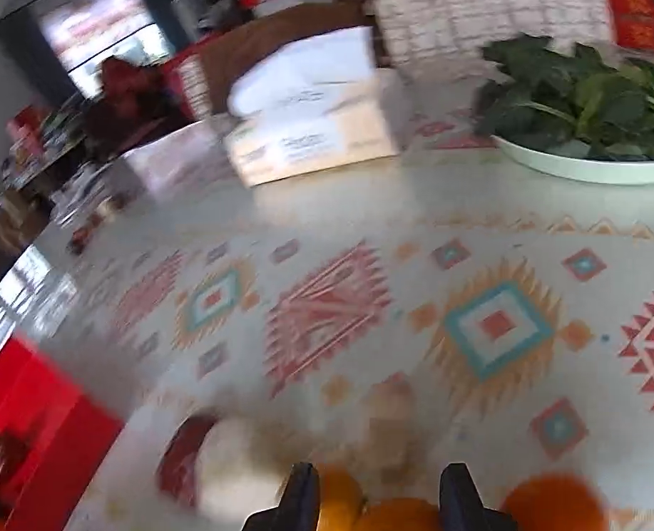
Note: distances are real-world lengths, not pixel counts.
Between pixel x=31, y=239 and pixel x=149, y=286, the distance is 4430 mm.
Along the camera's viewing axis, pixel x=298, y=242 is 296 mm out.
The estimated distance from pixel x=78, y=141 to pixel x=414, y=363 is 3909 mm.
